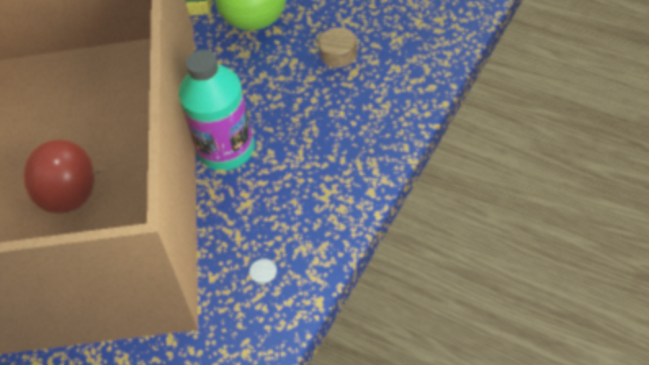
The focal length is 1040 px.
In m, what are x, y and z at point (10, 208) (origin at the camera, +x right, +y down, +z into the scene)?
(-0.333, 0.028, 1.089)

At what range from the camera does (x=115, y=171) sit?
3.625 feet

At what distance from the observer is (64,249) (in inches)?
33.83

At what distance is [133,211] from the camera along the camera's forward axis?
3.514 ft

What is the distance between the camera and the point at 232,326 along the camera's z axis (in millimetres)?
986

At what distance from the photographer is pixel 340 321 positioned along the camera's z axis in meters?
1.784

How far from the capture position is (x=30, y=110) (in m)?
1.169

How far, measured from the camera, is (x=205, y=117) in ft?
3.355

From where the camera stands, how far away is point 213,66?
0.996 metres

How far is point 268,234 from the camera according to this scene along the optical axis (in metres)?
1.042
